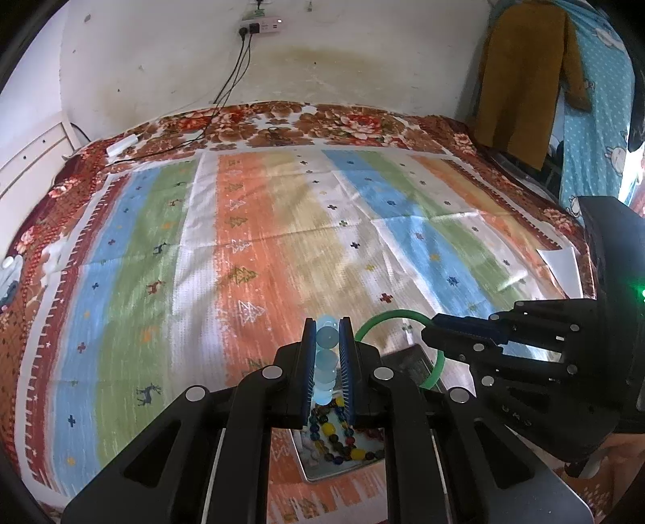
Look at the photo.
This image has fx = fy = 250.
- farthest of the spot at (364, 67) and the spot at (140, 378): The spot at (364, 67).
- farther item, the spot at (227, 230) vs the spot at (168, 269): The spot at (227, 230).
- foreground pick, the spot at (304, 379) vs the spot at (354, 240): The spot at (304, 379).
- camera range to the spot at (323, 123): 85.9 centimeters.
